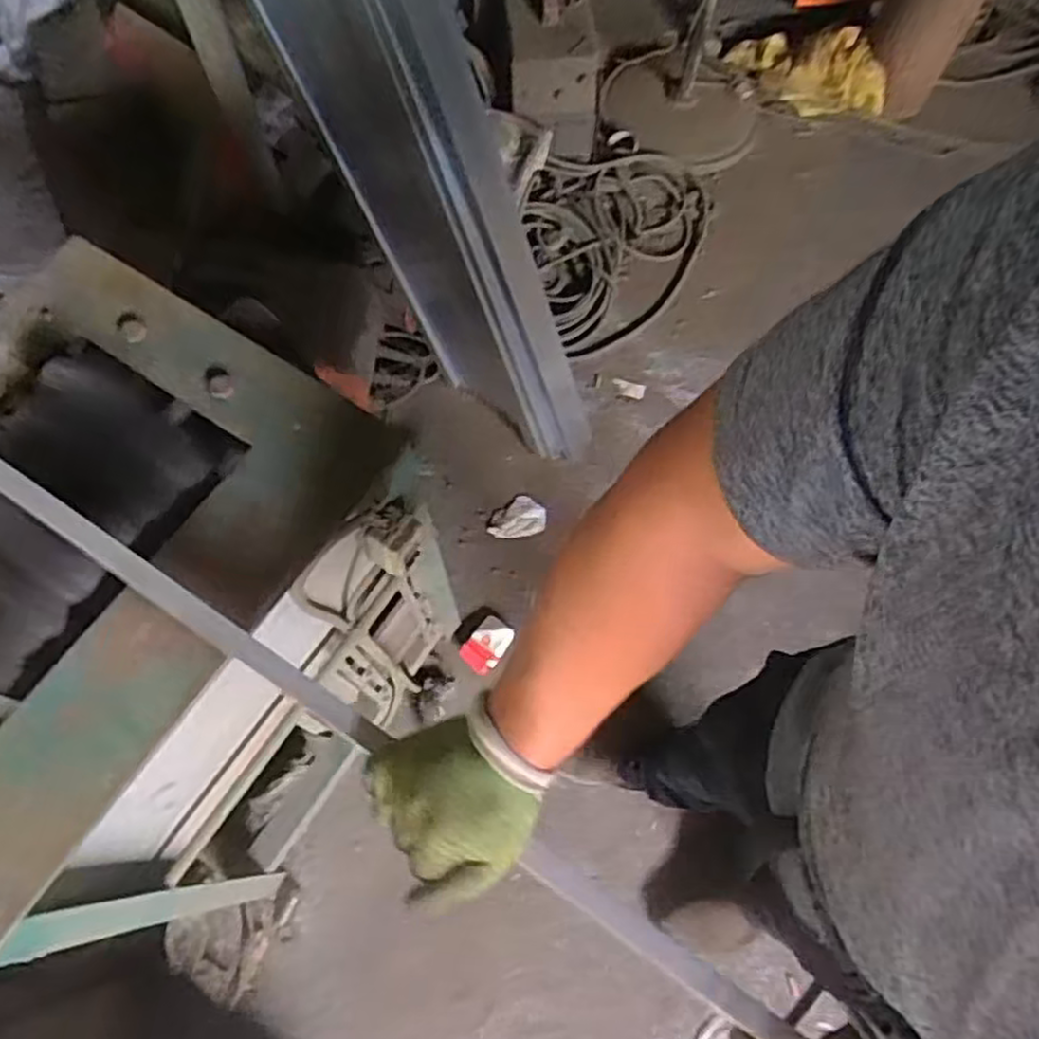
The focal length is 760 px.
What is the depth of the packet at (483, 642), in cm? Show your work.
Edge pixels: (507, 624), (468, 667)
True size ≈ 11.3 cm
Size in pixels = √((507 − 468)² + (667 − 624)²) = 58 px
Distance from the camera = focal length × true size ÷ size in pixels = 760 × 11.3 ÷ 58 = 148.1 cm
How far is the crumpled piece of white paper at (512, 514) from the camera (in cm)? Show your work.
Edge pixels: (488, 517), (547, 517)
True size ≈ 12.4 cm
Size in pixels = 547 − 488 = 59 px
Distance from the camera = focal length × true size ÷ size in pixels = 760 × 12.4 ÷ 59 = 159.7 cm
